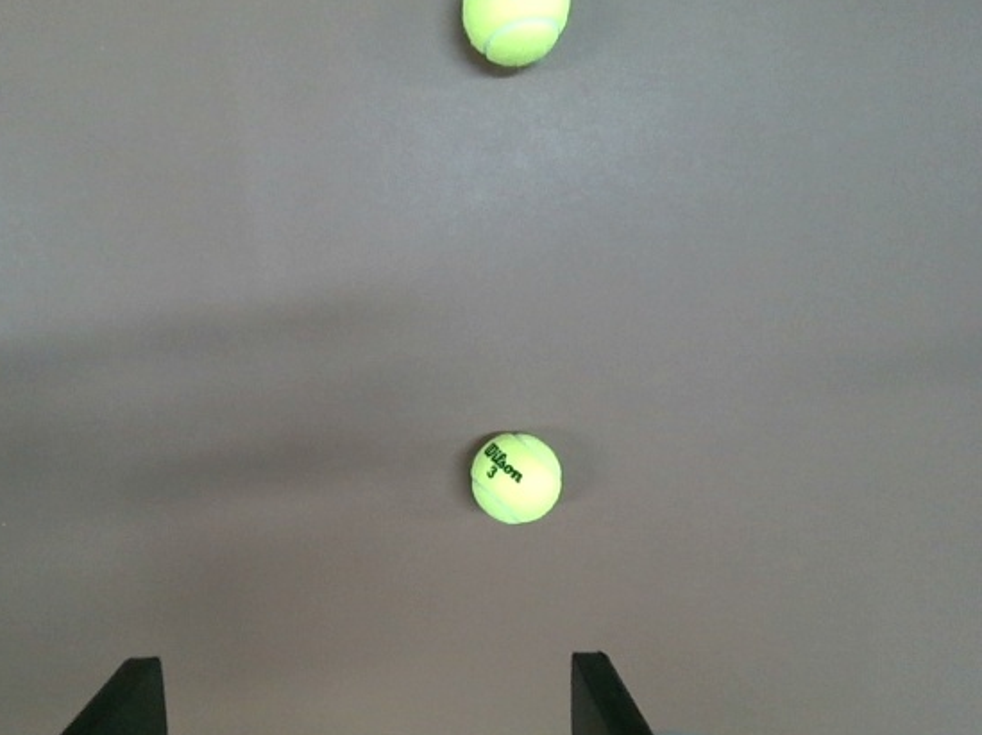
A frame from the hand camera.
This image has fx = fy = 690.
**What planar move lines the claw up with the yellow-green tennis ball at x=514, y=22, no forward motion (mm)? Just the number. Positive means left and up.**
-76, +270

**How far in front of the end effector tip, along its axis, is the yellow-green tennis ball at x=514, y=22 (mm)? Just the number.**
294

